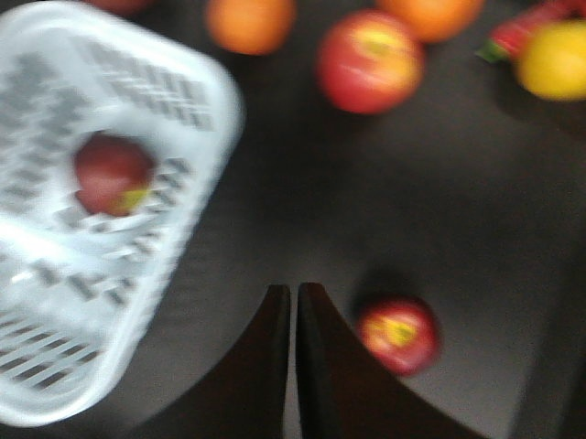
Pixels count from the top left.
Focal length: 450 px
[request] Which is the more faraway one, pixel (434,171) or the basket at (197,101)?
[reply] pixel (434,171)
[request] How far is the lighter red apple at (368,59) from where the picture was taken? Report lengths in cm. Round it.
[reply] 37
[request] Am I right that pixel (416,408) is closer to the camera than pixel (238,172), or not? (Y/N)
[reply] Y.
